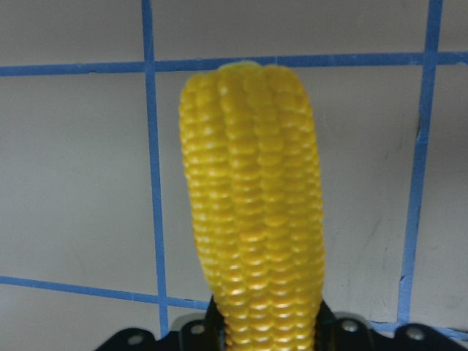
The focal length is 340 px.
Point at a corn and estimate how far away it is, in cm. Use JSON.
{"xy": [247, 131], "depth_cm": 10.4}
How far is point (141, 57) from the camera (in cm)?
31.4
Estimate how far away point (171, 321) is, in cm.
36.6
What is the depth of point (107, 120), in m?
0.33
